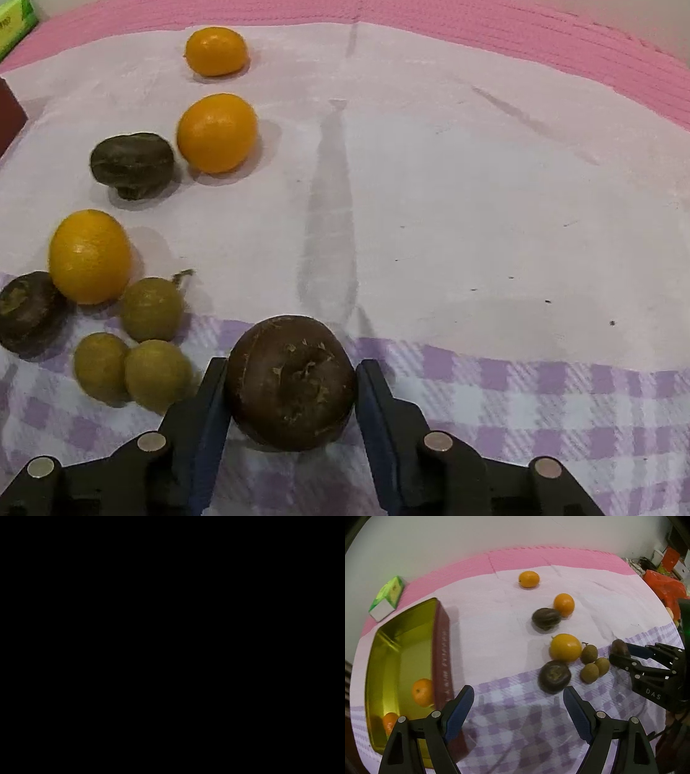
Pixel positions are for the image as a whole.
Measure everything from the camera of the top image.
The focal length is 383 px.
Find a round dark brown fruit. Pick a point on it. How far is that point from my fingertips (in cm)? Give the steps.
Where the fingertips would meet: at (296, 378), depth ≈ 12.9 cm
Round dark brown fruit: at (290, 372), depth ≈ 10.2 cm
Forward = object depth − fingertip depth = 10.2 − 12.9 = -2.7 cm
Right of the fingertips ≈ -0.2 cm
Down from the fingertips ≈ -0.9 cm
Straight-line distance = √(forward² + right² + down²) = √((-2.7)² + (-0.2)² + (-0.9)²) = 2.9 cm
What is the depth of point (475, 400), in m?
0.120
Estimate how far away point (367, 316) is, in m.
0.138
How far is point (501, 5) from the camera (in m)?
0.271
